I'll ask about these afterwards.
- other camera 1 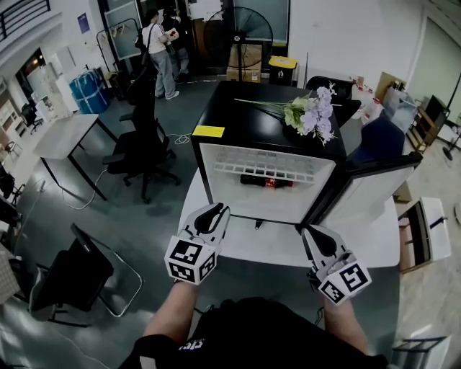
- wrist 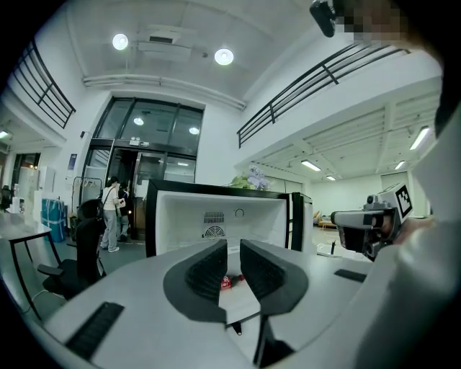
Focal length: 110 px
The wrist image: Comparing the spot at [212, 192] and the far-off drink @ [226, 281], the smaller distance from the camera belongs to the spot at [212, 192].
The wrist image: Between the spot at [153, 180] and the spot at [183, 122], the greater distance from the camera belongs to the spot at [183, 122].
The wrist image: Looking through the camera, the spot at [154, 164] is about 2.7 meters away.
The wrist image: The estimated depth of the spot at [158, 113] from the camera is 2.7 meters.
